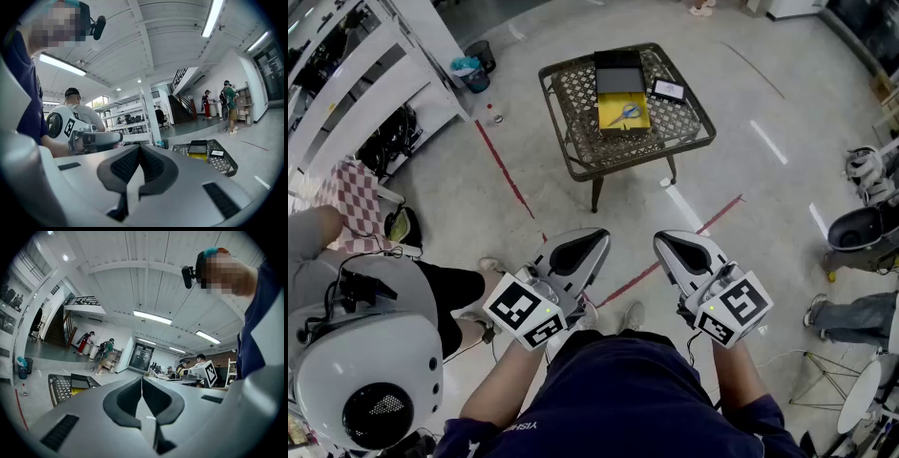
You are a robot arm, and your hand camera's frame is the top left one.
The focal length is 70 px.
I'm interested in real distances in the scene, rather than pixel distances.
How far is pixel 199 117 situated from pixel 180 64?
330.8 cm

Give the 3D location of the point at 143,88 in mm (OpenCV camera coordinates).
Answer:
(48, -851, 2295)

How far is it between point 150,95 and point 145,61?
1.131 m

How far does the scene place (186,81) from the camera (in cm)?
340.1

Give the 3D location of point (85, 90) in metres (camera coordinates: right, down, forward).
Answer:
(-2.562, -0.974, 2.456)

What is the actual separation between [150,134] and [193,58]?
10.691 ft

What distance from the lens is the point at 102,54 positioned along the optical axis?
1215 millimetres

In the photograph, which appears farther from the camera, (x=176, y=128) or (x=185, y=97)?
(x=185, y=97)

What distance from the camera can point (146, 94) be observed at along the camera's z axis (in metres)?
2.266

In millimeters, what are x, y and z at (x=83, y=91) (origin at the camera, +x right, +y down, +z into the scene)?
(-2668, -950, 2477)

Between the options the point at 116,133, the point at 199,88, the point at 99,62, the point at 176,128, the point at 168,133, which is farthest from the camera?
the point at 199,88

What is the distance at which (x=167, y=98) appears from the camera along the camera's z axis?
153.48 inches

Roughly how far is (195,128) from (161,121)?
1.784m

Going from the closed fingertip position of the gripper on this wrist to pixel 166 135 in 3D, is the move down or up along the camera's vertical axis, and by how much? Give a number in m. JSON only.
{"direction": "down", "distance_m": 0.869}

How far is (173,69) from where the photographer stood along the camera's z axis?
2119 millimetres

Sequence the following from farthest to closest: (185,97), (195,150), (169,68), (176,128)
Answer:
(185,97) → (176,128) → (169,68) → (195,150)

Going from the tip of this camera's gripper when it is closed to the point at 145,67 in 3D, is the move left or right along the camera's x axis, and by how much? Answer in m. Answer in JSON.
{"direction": "right", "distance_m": 0.138}

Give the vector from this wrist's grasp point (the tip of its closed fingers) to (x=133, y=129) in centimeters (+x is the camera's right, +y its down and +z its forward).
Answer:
(-46.4, 96.8, 378.3)

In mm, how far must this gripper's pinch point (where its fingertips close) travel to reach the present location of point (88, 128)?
184

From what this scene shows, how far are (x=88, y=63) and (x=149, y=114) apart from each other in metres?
2.409

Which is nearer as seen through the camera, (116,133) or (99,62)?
(116,133)

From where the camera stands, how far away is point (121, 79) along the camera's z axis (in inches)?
98.49

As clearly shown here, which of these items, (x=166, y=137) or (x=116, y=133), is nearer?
(x=116, y=133)

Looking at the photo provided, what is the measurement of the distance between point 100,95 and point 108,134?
11.386 feet

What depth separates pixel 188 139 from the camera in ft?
6.484

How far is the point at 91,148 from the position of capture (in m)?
0.135

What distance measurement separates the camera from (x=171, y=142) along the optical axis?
7.032 ft
